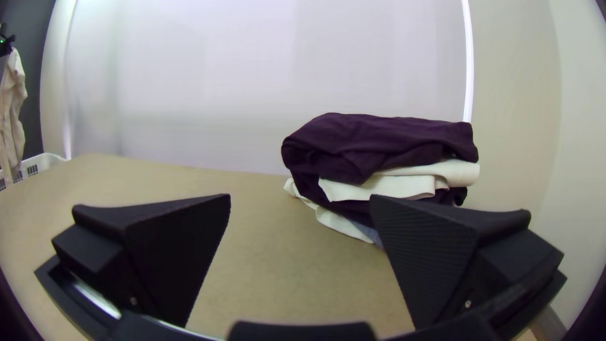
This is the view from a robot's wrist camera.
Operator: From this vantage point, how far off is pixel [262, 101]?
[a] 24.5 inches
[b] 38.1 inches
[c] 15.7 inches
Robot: a
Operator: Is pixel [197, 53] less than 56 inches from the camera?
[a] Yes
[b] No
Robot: a
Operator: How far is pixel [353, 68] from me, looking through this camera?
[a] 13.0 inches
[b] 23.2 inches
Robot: b
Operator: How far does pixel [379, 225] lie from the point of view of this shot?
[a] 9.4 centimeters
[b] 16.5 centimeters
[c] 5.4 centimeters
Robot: a
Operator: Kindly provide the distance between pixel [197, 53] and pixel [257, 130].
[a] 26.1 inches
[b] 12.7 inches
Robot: b
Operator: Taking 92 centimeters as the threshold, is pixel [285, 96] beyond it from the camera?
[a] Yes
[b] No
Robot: b
